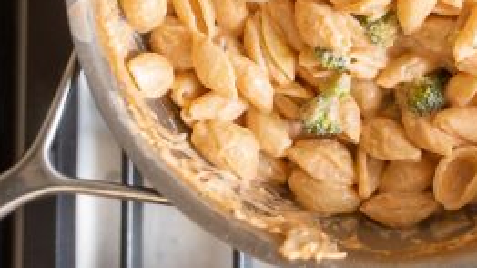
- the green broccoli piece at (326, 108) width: 16 mm
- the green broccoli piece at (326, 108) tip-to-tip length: 29 mm
